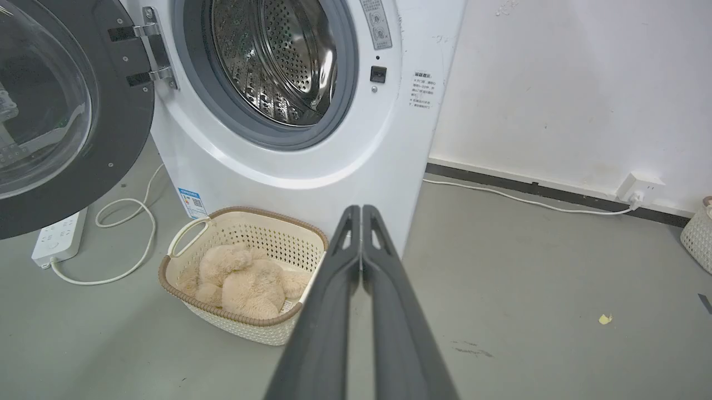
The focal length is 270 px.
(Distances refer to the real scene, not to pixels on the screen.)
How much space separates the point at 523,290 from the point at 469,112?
555 millimetres

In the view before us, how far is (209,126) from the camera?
56.9 cm

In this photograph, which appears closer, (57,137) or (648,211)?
(57,137)

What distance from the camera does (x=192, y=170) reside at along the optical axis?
645 millimetres

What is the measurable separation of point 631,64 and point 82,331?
1.462 metres

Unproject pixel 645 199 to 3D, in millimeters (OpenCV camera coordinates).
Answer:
(929, 10, 827)

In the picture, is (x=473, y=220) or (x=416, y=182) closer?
(x=416, y=182)

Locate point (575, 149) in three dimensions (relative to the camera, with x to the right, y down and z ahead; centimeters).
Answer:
(70.7, -15.0, 85.2)

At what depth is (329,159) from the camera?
517 millimetres

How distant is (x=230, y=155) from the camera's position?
59.7cm

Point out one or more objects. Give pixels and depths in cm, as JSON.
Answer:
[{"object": "socket", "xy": [639, 186], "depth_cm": 81.4}, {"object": "white power strip", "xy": [58, 236], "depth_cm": 72.3}, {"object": "door", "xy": [60, 111], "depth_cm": 40.1}]

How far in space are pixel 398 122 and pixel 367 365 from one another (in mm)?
452

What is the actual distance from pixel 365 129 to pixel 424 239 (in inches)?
18.35

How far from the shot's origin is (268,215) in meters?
0.635

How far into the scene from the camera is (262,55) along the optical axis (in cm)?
51.9

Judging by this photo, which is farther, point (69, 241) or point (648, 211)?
point (648, 211)

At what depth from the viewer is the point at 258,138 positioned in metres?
0.548

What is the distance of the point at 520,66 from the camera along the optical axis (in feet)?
2.519
